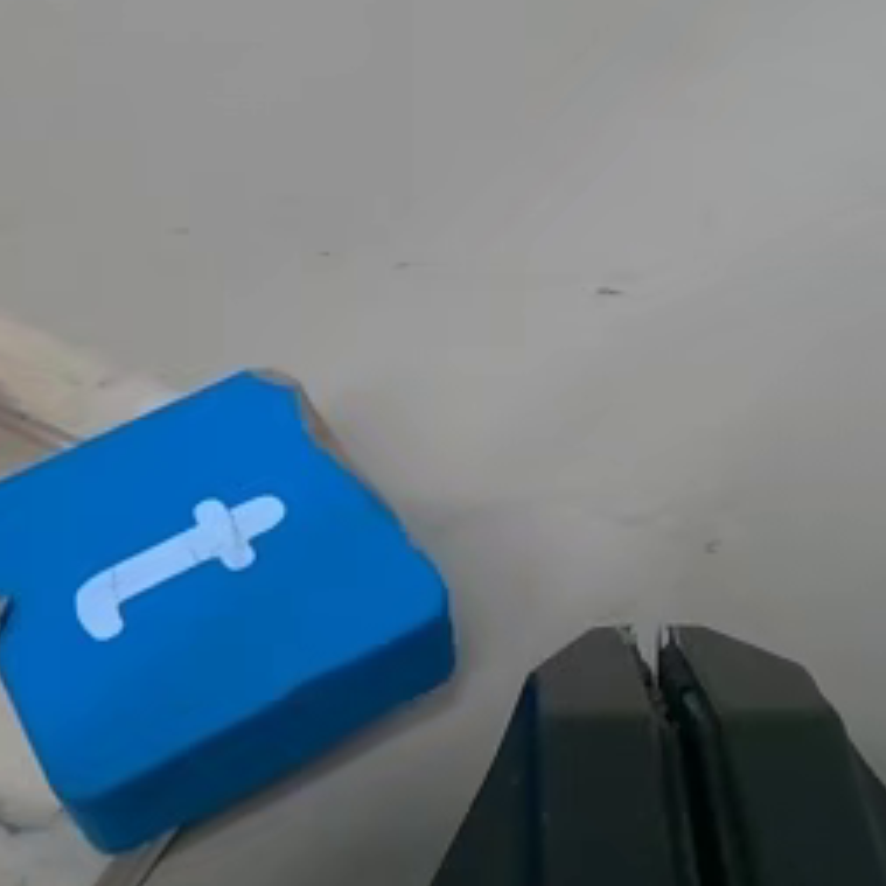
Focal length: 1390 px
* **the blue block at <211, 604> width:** 31mm
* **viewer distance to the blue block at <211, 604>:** 102mm
